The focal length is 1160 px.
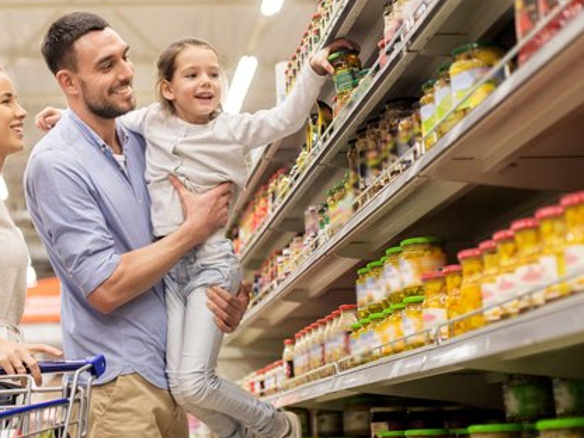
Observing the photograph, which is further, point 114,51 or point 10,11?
point 10,11

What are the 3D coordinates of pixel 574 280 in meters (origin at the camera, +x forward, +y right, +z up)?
(1.71, 0.40, -0.09)

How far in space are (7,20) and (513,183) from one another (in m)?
11.9

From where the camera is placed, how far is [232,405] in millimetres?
3186

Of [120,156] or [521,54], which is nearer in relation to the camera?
[521,54]

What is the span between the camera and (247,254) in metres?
5.35

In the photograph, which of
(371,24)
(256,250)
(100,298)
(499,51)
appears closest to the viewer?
(499,51)

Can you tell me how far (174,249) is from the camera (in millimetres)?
2937

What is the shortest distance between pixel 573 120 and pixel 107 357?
1.34 meters

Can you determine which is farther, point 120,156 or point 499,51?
point 120,156

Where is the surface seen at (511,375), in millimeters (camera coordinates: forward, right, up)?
(2349, 433, -310)

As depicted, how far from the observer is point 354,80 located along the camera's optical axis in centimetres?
329

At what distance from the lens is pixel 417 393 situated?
3023mm

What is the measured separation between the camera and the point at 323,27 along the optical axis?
3705 millimetres

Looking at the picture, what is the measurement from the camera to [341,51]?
11.2 feet

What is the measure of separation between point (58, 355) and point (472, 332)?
113 centimetres

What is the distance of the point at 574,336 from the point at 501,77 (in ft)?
2.24

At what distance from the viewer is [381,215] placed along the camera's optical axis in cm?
284

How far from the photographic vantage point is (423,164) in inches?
92.9

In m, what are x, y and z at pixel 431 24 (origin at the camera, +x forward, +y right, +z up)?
(2.46, 0.29, 0.41)

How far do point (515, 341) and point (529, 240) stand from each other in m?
0.20

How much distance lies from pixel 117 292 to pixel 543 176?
1.10 metres

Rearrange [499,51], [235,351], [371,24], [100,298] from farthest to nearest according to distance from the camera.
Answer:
[235,351] > [371,24] > [100,298] > [499,51]
